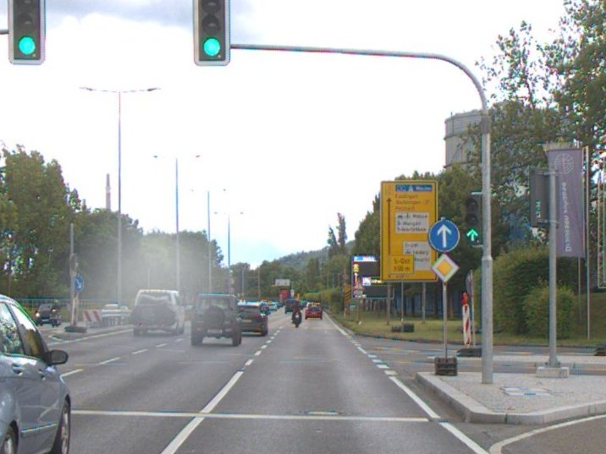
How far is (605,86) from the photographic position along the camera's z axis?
5439cm

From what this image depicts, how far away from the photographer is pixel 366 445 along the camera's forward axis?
14806 millimetres

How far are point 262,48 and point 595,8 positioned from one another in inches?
1407

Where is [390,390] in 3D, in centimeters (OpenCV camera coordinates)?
(158, 283, 2468)

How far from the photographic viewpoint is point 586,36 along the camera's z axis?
59.2m

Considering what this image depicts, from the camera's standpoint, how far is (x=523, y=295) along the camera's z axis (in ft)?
181

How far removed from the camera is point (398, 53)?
24.5 metres

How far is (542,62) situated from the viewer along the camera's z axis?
220 ft

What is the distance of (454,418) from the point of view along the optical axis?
1891cm

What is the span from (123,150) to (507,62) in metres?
19.8

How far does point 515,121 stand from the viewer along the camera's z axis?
2685 inches

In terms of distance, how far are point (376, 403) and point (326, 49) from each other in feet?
21.6

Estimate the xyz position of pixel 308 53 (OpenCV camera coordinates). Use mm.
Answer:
(104, -2944, 24538)

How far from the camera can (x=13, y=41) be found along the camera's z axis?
79.4ft

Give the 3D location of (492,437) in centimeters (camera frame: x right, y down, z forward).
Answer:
(223, 236, 1597)
